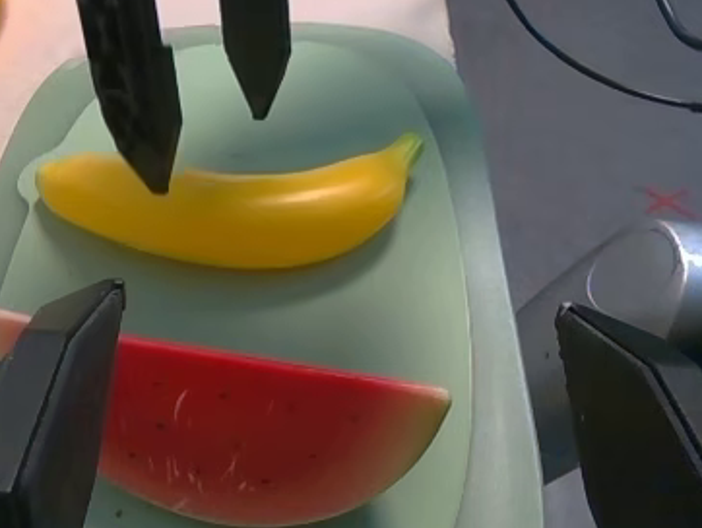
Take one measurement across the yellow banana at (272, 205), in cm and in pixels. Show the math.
Actual span ~ 12.9 cm
Edge pixels: (62, 218), (401, 198)
Span in the image = sqrt((401 - 62)**2 + (218 - 198)**2) = 340 px
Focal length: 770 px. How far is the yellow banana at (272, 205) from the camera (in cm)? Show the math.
Depth = focal length * actual span / span in the image = 770 * 12.9 / 340 = 29.2 cm
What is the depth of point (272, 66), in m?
0.313
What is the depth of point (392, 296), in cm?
27.0
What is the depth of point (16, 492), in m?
0.079
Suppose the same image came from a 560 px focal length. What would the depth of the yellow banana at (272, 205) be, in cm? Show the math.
Depth = focal length * actual span / span in the image = 560 * 12.9 / 340 = 21.2 cm
